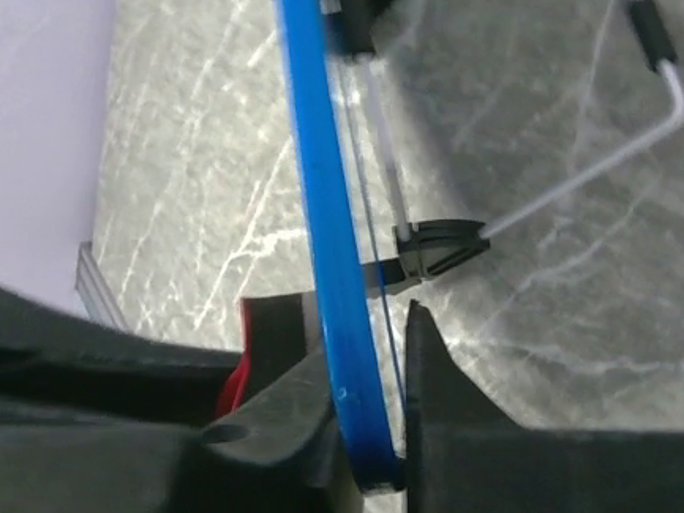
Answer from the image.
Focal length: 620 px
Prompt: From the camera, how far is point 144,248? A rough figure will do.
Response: About 68 centimetres.

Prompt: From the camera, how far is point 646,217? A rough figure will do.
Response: About 22 centimetres.

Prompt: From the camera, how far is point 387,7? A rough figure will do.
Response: About 33 centimetres.

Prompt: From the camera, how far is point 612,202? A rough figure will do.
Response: About 23 centimetres.

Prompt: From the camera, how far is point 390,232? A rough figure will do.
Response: About 34 centimetres.

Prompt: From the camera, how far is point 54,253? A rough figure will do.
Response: About 86 centimetres.

